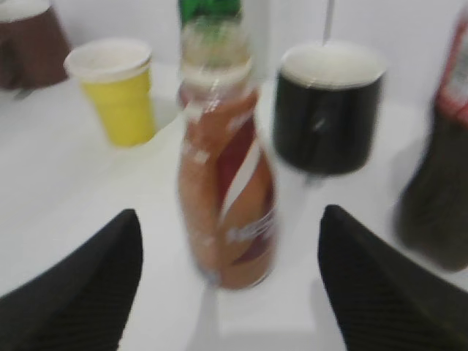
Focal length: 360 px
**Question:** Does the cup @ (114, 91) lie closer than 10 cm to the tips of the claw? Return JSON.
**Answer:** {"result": false}

